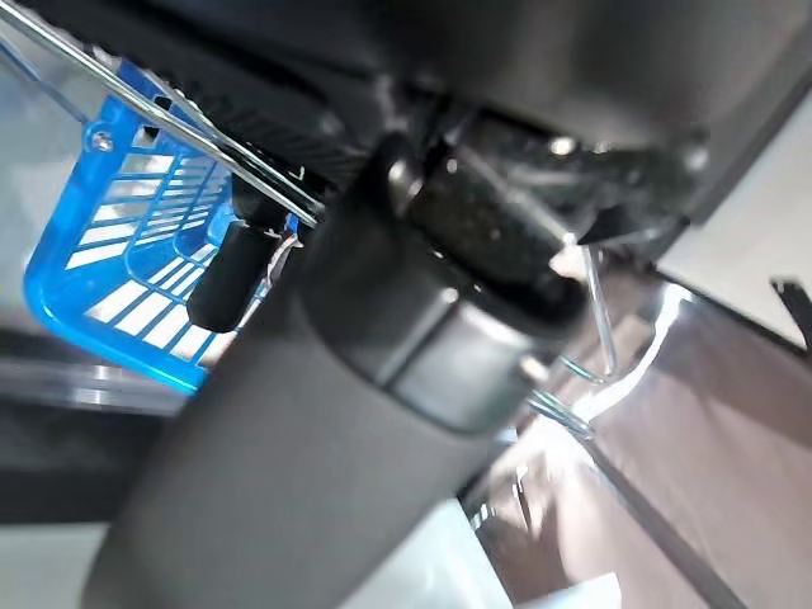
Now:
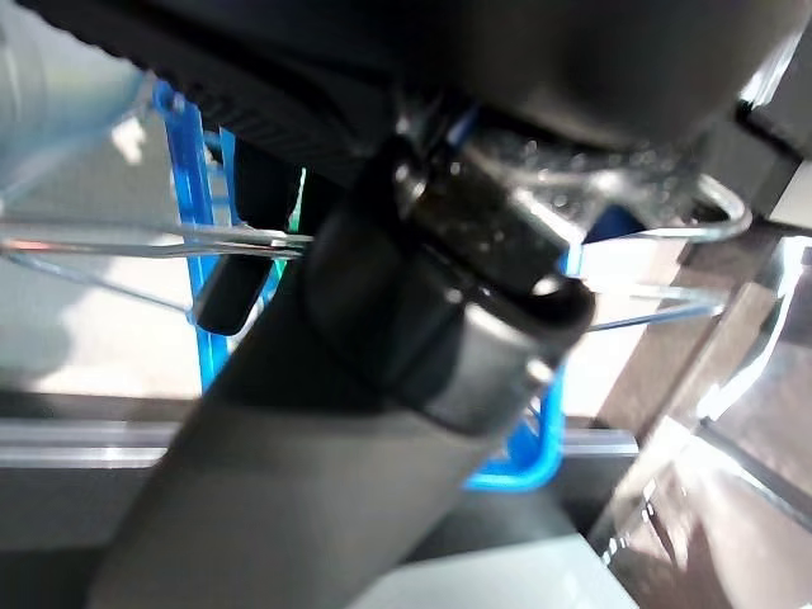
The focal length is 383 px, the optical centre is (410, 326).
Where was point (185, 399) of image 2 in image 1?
hidden
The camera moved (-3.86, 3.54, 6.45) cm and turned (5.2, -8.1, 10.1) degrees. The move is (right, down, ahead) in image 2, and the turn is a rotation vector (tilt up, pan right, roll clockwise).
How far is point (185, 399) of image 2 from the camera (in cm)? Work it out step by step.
Same point in image 1: hidden, so can't triangulate
Depth by eye ≈ 59.5 cm
